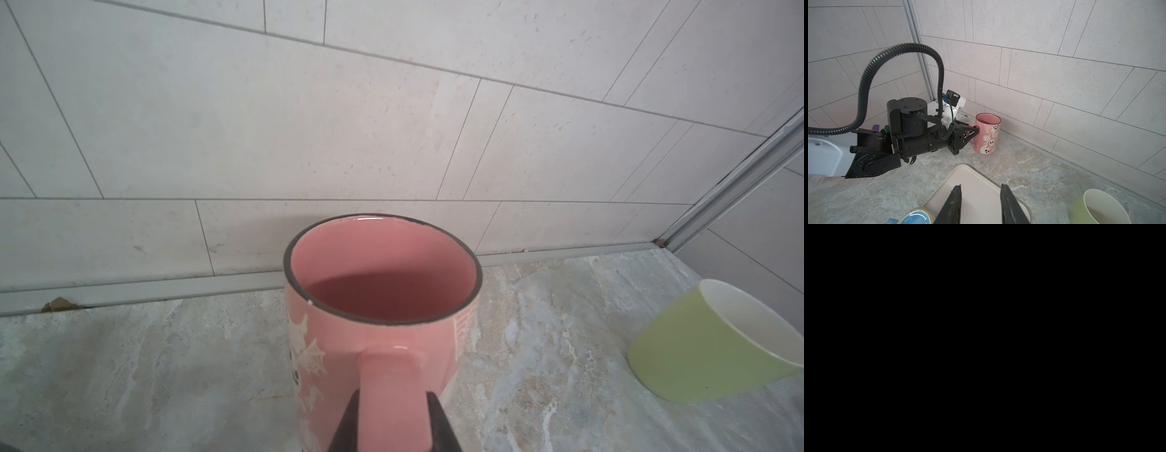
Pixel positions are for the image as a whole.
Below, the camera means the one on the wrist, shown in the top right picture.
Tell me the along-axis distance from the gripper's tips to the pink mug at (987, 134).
25.7cm
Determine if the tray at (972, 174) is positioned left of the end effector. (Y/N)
Y
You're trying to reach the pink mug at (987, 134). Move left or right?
right
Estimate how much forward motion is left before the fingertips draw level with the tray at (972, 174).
25.8cm
